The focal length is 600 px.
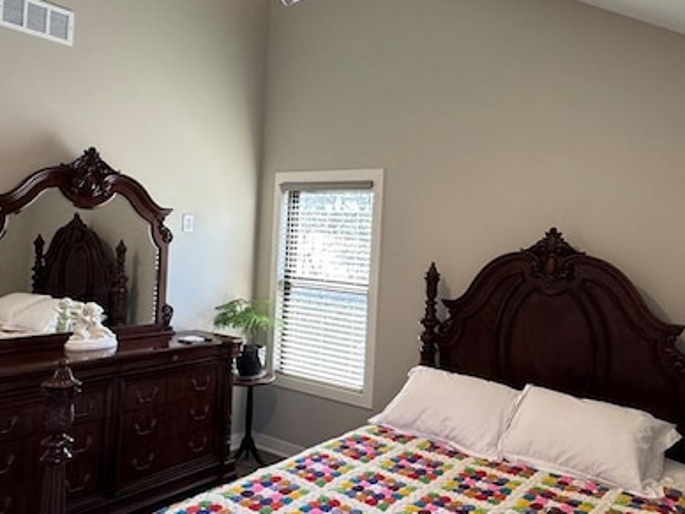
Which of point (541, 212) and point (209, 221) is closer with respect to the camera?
point (541, 212)

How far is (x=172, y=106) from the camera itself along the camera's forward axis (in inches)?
156

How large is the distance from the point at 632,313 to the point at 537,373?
0.58 meters

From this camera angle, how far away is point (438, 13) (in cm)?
353

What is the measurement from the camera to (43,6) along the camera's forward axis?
331cm

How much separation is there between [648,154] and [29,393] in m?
3.15

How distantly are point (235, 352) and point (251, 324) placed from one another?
0.29 meters

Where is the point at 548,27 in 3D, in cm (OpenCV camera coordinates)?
(111, -124, 308)

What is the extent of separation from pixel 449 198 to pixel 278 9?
2.07m

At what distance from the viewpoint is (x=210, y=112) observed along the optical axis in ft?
13.7

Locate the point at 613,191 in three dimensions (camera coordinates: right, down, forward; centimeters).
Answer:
(137, -33, 289)

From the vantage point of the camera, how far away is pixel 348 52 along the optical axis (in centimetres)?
397

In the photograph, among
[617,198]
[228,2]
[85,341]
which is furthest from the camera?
[228,2]

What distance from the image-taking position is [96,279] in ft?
11.8

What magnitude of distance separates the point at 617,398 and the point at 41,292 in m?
3.00

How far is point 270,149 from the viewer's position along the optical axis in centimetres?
445

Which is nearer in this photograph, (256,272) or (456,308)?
(456,308)

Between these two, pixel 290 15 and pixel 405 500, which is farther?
pixel 290 15

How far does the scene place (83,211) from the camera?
3.51 meters

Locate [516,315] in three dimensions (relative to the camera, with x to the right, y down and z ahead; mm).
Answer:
(928, 308, 3111)

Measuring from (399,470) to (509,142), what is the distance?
1831 mm

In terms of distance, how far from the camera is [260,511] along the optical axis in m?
2.14

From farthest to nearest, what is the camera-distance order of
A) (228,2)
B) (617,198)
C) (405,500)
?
(228,2) → (617,198) → (405,500)
